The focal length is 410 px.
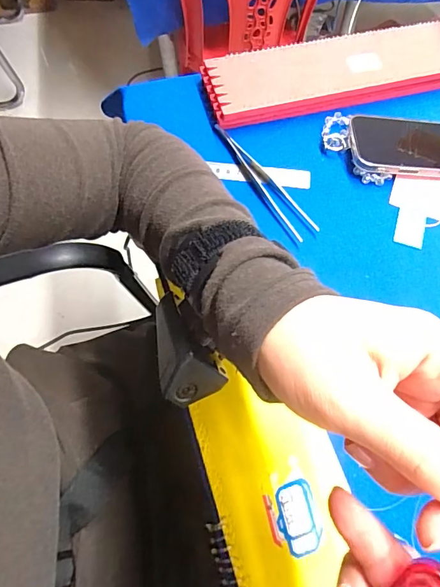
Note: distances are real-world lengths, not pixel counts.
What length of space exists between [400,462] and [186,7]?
1041mm

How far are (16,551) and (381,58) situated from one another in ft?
1.69

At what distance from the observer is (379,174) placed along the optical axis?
0.38 meters

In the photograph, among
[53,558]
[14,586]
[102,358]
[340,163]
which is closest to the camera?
[14,586]

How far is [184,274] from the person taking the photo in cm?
22.6

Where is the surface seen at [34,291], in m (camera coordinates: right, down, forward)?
(-0.298, -0.015, 0.736)

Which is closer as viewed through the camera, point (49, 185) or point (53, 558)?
point (49, 185)

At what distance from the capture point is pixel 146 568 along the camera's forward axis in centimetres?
45.1

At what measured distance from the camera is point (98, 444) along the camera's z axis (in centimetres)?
44.8

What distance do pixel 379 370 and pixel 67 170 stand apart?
221 mm

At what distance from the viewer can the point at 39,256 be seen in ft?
1.62

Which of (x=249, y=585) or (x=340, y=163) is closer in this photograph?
(x=249, y=585)

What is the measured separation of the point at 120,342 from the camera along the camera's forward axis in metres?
0.61

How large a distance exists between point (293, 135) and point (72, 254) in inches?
11.31

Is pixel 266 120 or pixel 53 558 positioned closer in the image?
pixel 53 558

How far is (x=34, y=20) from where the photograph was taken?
172.8cm

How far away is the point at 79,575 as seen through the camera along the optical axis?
0.39 metres

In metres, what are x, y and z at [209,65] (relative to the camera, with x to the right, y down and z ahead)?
(-0.011, -0.250, 0.417)

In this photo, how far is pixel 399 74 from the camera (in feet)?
1.31

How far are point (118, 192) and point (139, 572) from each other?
356 millimetres

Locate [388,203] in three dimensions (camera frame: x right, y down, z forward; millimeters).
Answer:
(167, -90, 379)

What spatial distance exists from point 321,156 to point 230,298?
0.27 m

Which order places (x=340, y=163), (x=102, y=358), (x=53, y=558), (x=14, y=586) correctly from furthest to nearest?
(x=102, y=358) → (x=340, y=163) → (x=53, y=558) → (x=14, y=586)
